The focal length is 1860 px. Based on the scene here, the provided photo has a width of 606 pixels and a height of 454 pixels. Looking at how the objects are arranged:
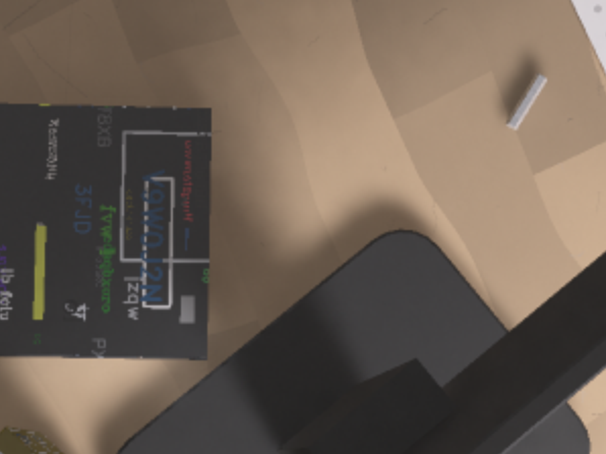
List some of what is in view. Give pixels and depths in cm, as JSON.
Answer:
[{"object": "monitor", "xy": [413, 432], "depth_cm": 72.1}, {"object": "book", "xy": [23, 231], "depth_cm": 97.8}]

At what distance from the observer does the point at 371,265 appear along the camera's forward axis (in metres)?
1.000

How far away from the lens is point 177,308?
97.8cm

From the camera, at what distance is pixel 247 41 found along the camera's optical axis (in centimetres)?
102.1

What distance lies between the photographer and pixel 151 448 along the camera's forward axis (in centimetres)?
98.1

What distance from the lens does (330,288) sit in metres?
0.997

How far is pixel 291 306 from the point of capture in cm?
99.7

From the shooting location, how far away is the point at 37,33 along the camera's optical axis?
39.96 inches

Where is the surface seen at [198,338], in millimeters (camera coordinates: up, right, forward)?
(-59, -55, 977)

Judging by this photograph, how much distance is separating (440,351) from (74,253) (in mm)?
202

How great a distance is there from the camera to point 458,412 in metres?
0.720

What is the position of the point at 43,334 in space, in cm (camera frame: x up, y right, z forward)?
(-5.6, -13.6, 97.2)
